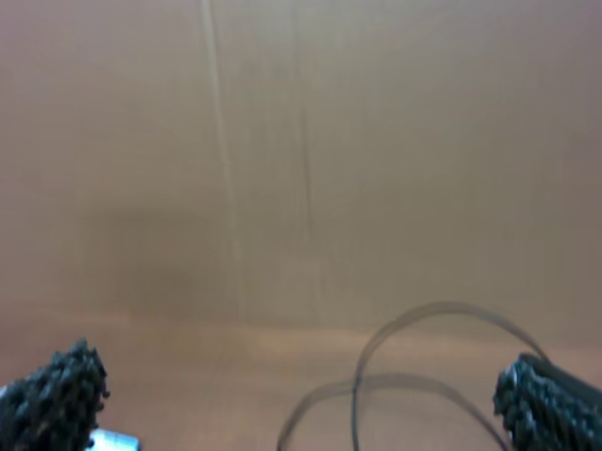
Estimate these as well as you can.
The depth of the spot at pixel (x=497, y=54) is 51.0 cm.
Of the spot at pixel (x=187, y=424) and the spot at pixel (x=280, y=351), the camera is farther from the spot at pixel (x=280, y=351).
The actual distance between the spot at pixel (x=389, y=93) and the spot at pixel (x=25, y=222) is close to 74.6 cm.
